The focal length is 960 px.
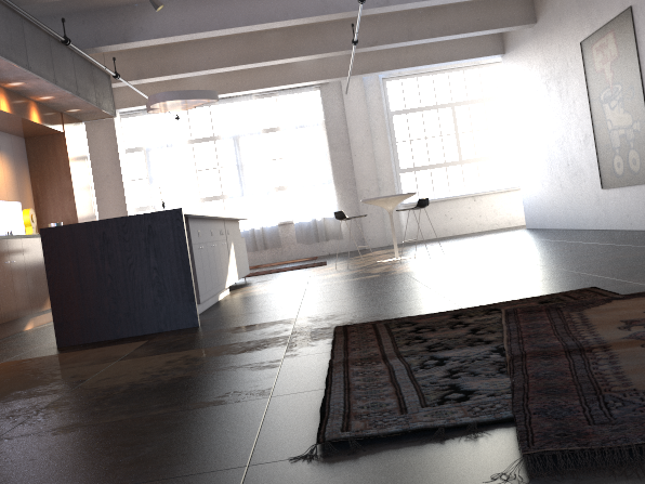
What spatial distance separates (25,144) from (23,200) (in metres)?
0.91

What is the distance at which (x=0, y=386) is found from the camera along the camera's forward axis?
5710mm

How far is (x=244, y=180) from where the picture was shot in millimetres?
21432

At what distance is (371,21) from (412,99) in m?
6.04

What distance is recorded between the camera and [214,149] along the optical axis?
21.5 m

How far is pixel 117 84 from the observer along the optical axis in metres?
16.0

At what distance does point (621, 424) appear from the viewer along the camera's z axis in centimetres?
243

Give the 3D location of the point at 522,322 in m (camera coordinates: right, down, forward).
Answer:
(0.99, 0.40, 4.72)

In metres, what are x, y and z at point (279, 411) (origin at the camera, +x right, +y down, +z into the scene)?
(-0.15, 0.62, 3.52)

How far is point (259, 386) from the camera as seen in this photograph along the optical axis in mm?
4203

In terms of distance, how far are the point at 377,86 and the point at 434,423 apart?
62.4 ft

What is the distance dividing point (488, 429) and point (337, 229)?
18.5 meters

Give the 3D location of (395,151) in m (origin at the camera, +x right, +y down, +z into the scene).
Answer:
(1.66, -2.07, 21.70)

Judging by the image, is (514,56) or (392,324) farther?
(514,56)

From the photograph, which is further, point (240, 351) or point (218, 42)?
point (218, 42)

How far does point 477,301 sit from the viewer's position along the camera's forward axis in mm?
6349

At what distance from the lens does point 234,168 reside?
21.4m

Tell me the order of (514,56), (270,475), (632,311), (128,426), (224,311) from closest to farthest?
(270,475), (128,426), (632,311), (224,311), (514,56)

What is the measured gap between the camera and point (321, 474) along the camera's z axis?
2540 millimetres

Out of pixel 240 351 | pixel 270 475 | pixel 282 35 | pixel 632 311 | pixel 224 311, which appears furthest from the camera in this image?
pixel 282 35

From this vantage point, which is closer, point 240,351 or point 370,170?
point 240,351

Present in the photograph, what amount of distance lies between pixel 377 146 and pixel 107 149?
19.9 ft

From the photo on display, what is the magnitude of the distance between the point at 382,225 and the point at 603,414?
18.7 m
